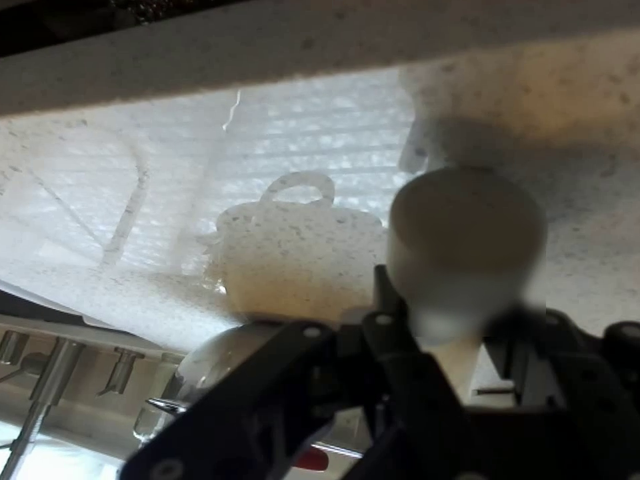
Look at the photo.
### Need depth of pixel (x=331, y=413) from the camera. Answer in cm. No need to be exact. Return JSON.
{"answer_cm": 12}

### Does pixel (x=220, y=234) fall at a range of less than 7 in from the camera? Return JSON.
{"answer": false}

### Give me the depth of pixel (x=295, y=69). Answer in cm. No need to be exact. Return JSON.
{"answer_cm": 12}

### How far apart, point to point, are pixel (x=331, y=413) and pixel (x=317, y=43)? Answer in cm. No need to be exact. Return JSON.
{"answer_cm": 9}

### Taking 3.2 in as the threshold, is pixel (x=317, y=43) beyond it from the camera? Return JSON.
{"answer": true}

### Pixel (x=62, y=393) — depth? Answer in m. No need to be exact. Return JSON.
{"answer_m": 0.96}

